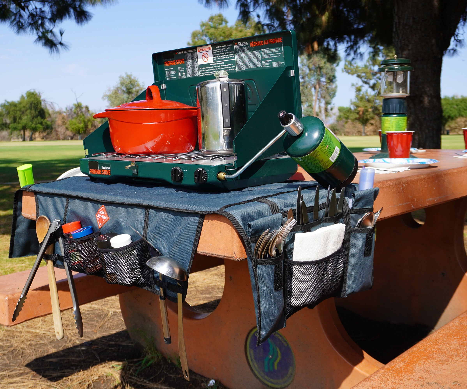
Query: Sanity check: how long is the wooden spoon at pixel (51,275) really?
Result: 0.33 metres.
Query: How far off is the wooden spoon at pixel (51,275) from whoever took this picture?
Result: 1.81 metres.
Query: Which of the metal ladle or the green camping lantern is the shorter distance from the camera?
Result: The metal ladle.
